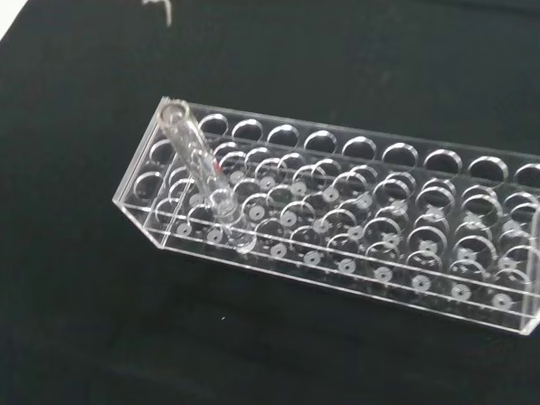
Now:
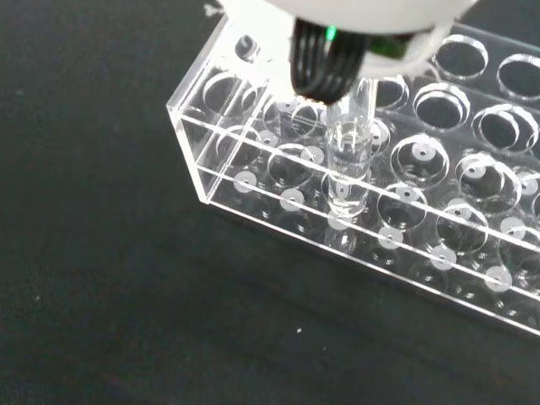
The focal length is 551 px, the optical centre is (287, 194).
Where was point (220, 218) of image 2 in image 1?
[171, 256]
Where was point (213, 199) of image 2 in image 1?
[165, 245]
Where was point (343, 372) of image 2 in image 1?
[252, 341]
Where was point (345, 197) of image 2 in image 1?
[237, 232]
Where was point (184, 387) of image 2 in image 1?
[158, 365]
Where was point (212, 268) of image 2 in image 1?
[168, 290]
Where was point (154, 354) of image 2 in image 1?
[138, 349]
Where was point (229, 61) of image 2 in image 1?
[149, 164]
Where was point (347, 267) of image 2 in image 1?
[252, 275]
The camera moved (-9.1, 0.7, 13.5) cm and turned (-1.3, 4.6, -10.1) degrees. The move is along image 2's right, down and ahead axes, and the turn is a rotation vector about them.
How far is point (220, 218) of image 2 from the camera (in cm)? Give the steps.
In image 1: (171, 256)
Lens distortion: small
With the camera's turn undone = (171, 256) rotated by (1.3, -4.6, 10.1) degrees = (116, 219)
Shift in x = 116 - 220 = -104 px
Pixels from centre = 116 - 287 = -171 px
Depth = (focal length * move right - pixels from centre * move ahead) / shift = (551 * (-9.1) - (-171) * 13.5) / (-104) = (-5014.1 - (-2308.5)) / (-104) = -2705.6 / (-104) = 26.0 cm
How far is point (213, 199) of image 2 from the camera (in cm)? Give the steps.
In image 1: (165, 245)
Lens distortion: small
With the camera's turn undone = (165, 245) rotated by (1.3, -4.6, 10.1) degrees = (112, 207)
Shift in x = 112 - 213 = -101 px
Pixels from centre = 112 - 287 = -175 px
Depth = (focal length * move right - pixels from centre * move ahead) / shift = (551 * (-9.1) - (-175) * 13.5) / (-101) = (-5014.1 - (-2362.5)) / (-101) = -2651.6 / (-101) = 26.3 cm
